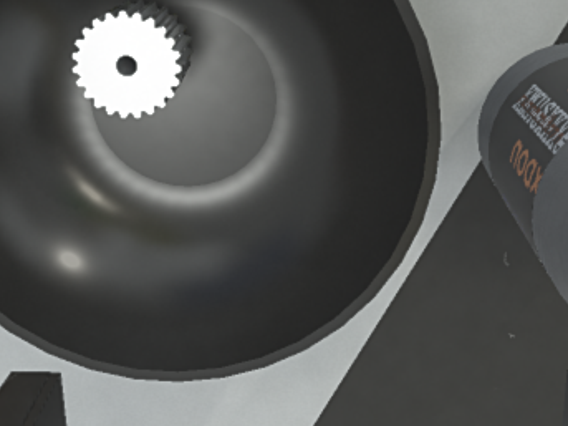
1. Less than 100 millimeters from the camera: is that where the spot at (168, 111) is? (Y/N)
N.
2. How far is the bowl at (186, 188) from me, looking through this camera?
It's about 231 millimeters away.
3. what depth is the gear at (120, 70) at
The depth is 200 millimeters.
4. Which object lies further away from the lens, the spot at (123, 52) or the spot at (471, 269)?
That's the spot at (471, 269).
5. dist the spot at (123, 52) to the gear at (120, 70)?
roughly 6 millimeters
